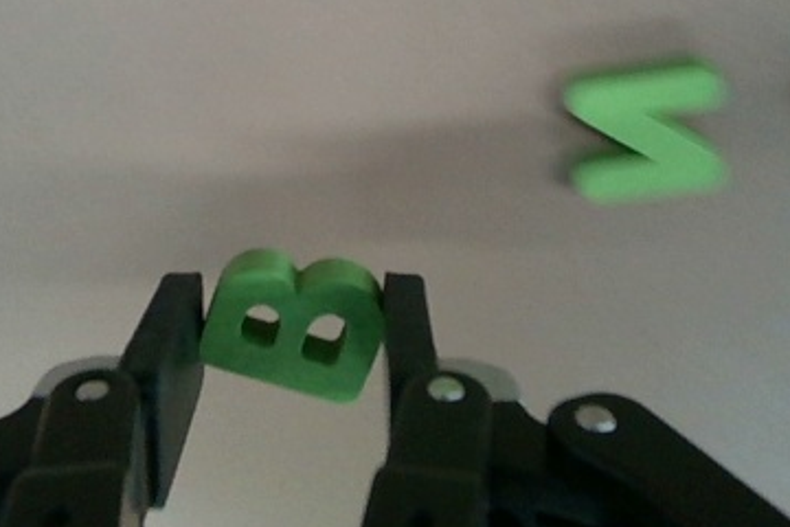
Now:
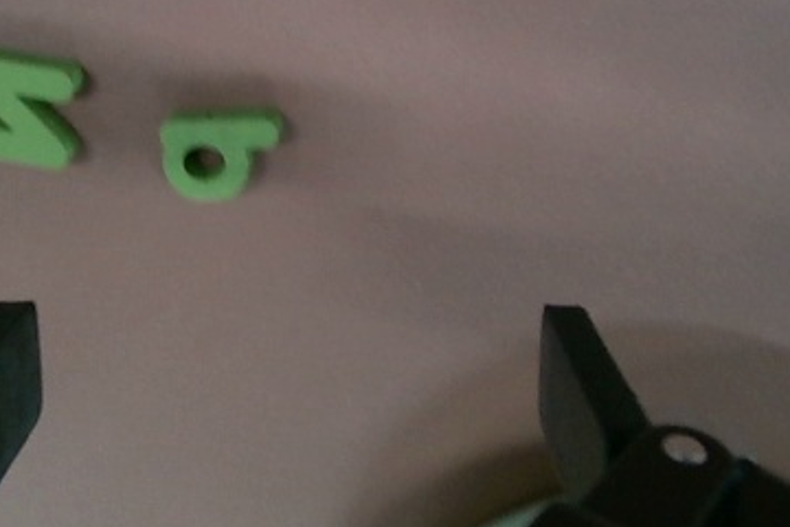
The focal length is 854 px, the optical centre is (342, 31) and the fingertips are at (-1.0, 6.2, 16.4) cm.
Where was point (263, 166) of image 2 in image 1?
out of view
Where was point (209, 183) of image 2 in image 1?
out of view
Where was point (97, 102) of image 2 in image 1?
[737, 94]
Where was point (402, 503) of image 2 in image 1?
out of view
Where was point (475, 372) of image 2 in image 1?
out of view
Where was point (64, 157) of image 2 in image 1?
[720, 168]
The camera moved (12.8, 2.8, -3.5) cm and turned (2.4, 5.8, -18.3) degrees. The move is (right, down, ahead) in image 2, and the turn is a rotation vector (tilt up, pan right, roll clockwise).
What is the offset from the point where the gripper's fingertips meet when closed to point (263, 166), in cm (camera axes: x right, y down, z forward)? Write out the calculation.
In image 1: out of view, so can't triangulate
Depth ≈ 24.0 cm
Right of the camera = (x - centre x) × depth / focal length = (263 - 342) × 24.0 / 854 = -2.2 cm
Down from the camera = (y - centre y) × depth / focal length = (166 - 31) × 24.0 / 854 = 3.8 cm
From the fingertips = (right, down, depth) - fingertips = (-2.2, 3.8, 24.0) - (-1.0, 6.2, 16.4) = (-1.2, -2.4, 7.6) cm
Would the fingertips close on that exact spot? no
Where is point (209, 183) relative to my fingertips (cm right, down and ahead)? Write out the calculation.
In image 1: out of view, so can't triangulate
Depth ≈ 23.4 cm
Right of the camera = (x - centre x) × depth / focal length = (209 - 342) × 23.4 / 854 = -3.6 cm
Down from the camera = (y - centre y) × depth / focal length = (183 - 31) × 23.4 / 854 = 4.2 cm
From the fingertips = (right, down, depth) - fingertips = (-3.6, 4.2, 23.4) - (-1.0, 6.2, 16.4) = (-2.6, -2.0, 7.0) cm
Would the fingertips close on that exact spot? no
